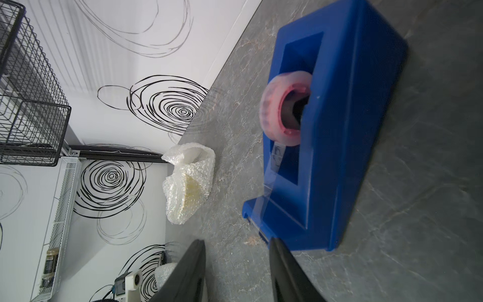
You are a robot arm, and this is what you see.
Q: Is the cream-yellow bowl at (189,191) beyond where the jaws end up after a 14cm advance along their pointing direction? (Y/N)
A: Y.
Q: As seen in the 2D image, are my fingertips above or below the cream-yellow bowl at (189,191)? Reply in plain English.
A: In the 2D image, the fingertips are below the cream-yellow bowl at (189,191).
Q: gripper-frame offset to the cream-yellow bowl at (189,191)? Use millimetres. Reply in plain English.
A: The fingertips will meet the cream-yellow bowl at (189,191) after a gripper-frame move of 99mm left, 138mm down and 213mm forward.
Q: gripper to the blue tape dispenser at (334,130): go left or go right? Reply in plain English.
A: Relative to the end effector, the blue tape dispenser at (334,130) falls on the right.
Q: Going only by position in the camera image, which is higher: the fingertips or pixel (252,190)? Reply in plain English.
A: Pixel (252,190) is higher in the camera image.
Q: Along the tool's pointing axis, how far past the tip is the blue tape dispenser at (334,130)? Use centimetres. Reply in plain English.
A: To be level with the blue tape dispenser at (334,130), the gripper must still advance 3.2cm.
